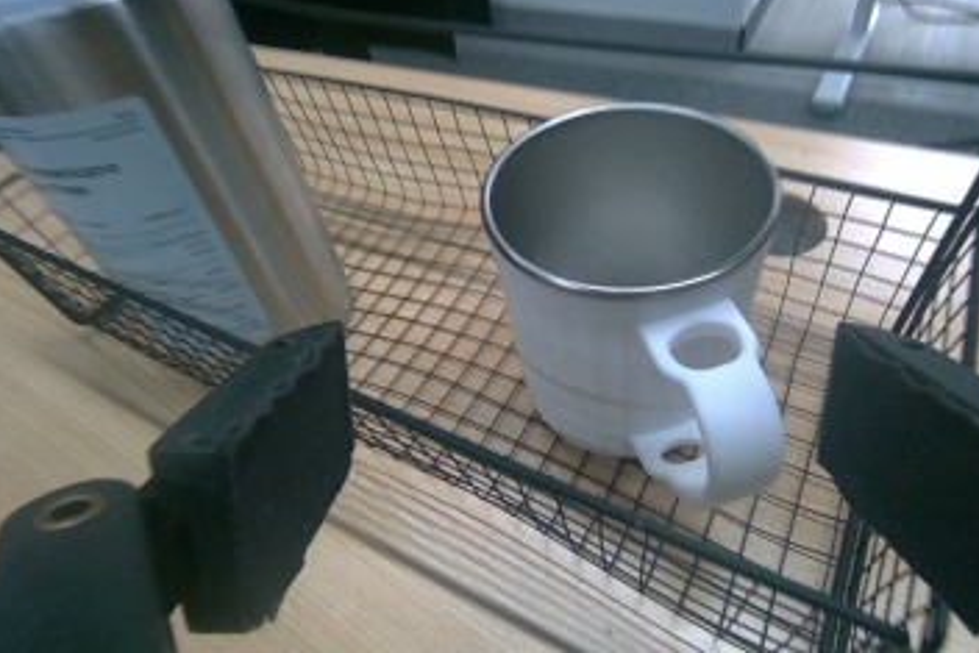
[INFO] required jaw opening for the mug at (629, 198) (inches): 2.7
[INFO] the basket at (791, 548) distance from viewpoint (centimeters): 20.4
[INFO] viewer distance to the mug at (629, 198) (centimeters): 22.5
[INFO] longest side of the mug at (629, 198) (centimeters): 12.0
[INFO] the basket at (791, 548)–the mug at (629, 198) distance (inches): 5.3
